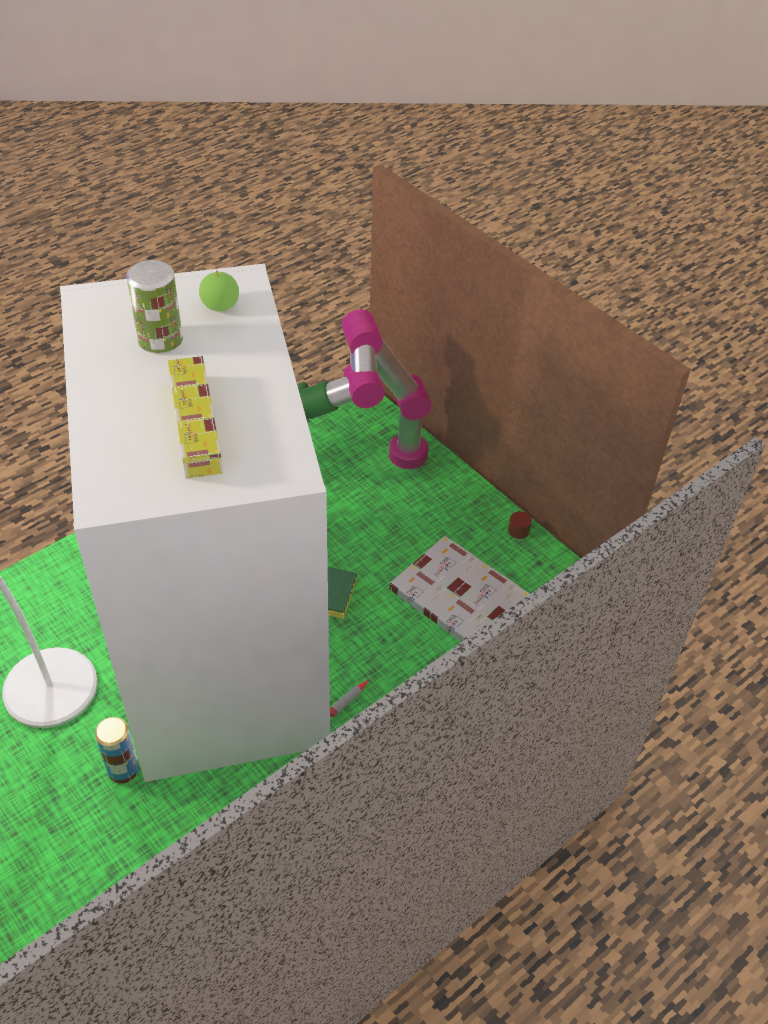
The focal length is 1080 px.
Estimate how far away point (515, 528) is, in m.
2.197
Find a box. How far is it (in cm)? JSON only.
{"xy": [195, 418], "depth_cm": 142.8}
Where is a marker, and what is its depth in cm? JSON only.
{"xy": [347, 698], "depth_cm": 193.0}
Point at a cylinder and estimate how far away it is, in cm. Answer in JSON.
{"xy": [519, 525], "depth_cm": 219.3}
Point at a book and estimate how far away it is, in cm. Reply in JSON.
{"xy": [456, 589], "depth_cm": 209.7}
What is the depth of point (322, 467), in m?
2.337
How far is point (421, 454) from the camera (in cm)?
232.3
